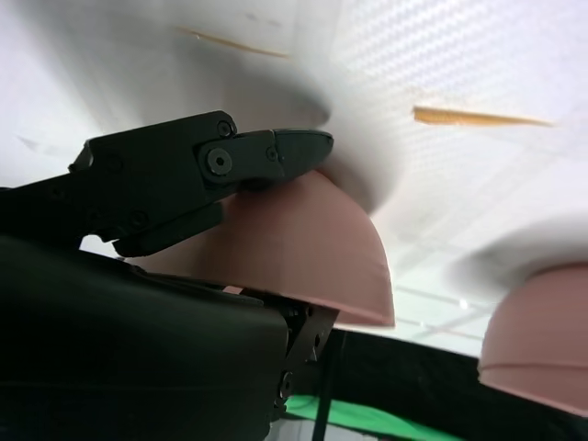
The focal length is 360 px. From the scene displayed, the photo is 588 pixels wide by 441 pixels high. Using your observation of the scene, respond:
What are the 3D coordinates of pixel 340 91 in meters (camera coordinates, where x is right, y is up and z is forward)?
(0.016, 0.048, 0.132)

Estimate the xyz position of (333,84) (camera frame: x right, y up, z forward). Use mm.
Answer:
(13, 50, 130)

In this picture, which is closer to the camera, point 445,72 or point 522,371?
point 445,72

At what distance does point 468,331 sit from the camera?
384mm

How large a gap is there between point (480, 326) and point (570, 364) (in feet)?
0.641

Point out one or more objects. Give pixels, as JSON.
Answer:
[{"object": "bowl", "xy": [303, 249]}]

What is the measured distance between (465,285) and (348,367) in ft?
2.228

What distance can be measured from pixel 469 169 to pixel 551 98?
4.3 centimetres

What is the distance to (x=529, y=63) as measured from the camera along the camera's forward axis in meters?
0.108

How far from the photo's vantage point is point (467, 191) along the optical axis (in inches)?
6.60

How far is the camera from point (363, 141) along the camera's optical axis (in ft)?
0.502

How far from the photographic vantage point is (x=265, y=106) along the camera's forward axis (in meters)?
0.147

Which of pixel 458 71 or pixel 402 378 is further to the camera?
pixel 402 378

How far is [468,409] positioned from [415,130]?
2.915 feet

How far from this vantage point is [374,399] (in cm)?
84.6

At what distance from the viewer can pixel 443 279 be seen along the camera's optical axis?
0.880ft

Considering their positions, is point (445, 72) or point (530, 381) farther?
point (530, 381)

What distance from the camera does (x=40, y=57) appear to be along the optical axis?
14.8 cm
